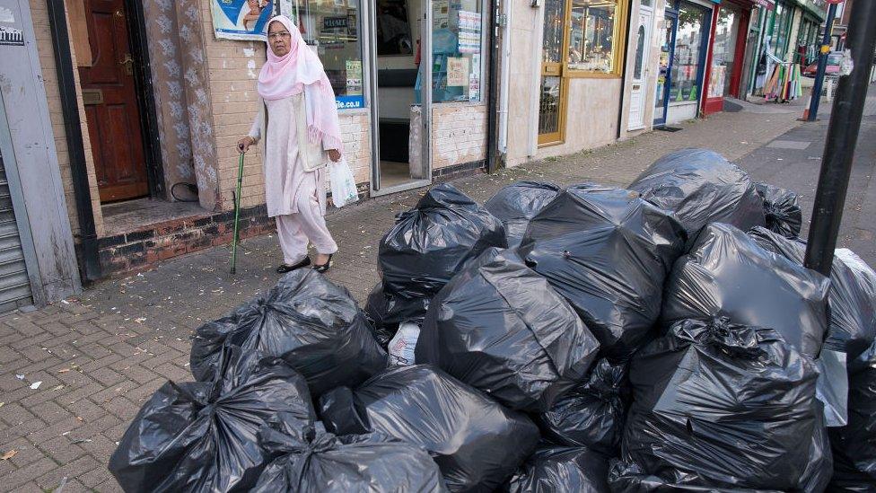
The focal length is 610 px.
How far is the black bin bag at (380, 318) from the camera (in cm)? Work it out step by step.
Opposite edges: (380, 282), (385, 347)
True span ≈ 31.1 cm
Span in pixels = √((385 − 380)² + (347 − 282)²) = 65 px
Depth = focal length × true span / span in pixels = 610 × 31.1 / 65 = 291.9 cm
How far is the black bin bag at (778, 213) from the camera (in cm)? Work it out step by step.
Opposite edges: (755, 182), (798, 237)
True span ≈ 41.2 cm
Span in pixels = √((798 − 755)² + (237 − 182)²) = 70 px
Depth = focal length × true span / span in pixels = 610 × 41.2 / 70 = 359.0 cm
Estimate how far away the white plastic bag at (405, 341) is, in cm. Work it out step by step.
Opposite edges: (406, 322), (398, 365)
True span ≈ 19.0 cm
Span in pixels = √((406 − 398)² + (365 − 322)²) = 44 px
Depth = focal length × true span / span in pixels = 610 × 19.0 / 44 = 263.4 cm
